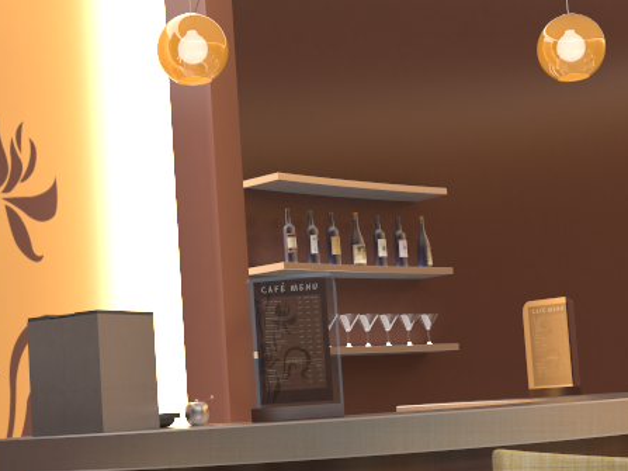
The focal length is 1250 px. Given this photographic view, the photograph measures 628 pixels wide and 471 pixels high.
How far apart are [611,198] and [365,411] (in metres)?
2.35

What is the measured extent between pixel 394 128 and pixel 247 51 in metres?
1.10

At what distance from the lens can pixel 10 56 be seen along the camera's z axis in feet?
20.2

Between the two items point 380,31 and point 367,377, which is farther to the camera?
point 380,31

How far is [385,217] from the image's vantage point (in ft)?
23.0

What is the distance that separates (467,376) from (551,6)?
8.06 ft

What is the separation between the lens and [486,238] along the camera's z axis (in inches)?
293

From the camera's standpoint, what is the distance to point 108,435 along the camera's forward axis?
326 cm

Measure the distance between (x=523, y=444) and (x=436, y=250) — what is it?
12.7 feet

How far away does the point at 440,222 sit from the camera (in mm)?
7268

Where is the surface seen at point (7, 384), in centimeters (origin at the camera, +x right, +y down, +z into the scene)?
(-146, 71, 586)

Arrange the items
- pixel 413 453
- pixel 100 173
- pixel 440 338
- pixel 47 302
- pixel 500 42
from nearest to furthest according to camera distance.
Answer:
pixel 413 453
pixel 47 302
pixel 100 173
pixel 440 338
pixel 500 42

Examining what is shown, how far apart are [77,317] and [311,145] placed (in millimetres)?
3390

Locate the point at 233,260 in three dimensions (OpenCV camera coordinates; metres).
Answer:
(-0.41, 0.13, 6.34)

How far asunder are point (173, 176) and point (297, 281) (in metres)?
3.67

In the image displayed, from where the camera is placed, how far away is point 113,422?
3.43m

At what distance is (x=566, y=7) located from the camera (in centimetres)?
803

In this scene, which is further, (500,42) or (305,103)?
(500,42)

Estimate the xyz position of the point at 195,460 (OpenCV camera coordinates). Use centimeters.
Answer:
(-31, 58, 320)

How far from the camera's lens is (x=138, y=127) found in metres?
6.86

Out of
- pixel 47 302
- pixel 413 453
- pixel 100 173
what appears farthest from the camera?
pixel 100 173

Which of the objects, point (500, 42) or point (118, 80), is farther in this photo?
point (500, 42)

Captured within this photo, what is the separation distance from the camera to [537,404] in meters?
3.49
